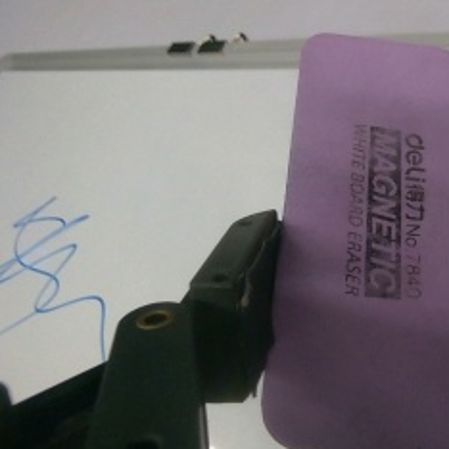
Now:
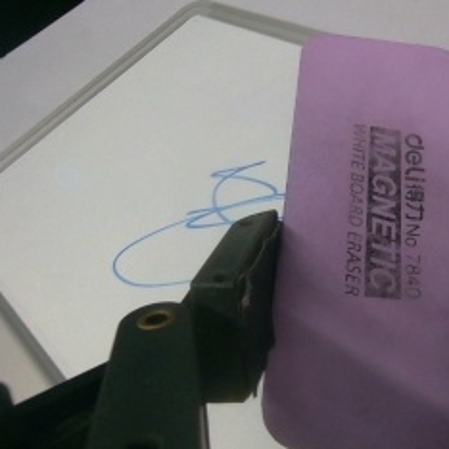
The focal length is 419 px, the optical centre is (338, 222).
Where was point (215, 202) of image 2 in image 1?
[16, 250]
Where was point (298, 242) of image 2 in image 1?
moved
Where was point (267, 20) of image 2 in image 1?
[59, 54]
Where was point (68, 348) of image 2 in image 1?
out of view
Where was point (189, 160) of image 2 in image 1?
out of view
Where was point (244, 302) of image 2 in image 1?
on the gripper
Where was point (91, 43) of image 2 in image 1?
out of view
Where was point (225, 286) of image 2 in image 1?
on the gripper
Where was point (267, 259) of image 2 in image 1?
on the gripper
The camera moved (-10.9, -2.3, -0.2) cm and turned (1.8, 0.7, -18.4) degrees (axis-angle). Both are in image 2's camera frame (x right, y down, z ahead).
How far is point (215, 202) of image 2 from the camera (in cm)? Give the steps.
Match in image 1: (16, 250)
Lens distortion: small
With the camera's turn undone = (16, 250) rotated by (-1.8, -0.7, 18.4) degrees = (14, 158)
Parallax in x = 14 − 215 = -201 px
Pixels from centre = 14 − 338 = -324 px
Depth = (focal length × move right − pixels from centre × move ahead) ÷ parallax = (419 × (-10.9) − (-324) × (-0.2)) ÷ (-201) = (-4567.1 − 64.8) ÷ (-201) = -4631.9 ÷ (-201) = 23.0 cm
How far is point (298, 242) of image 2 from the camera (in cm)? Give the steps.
Match in image 1: it moved, so can't triangulate
Depth by eye ≈ 9.2 cm
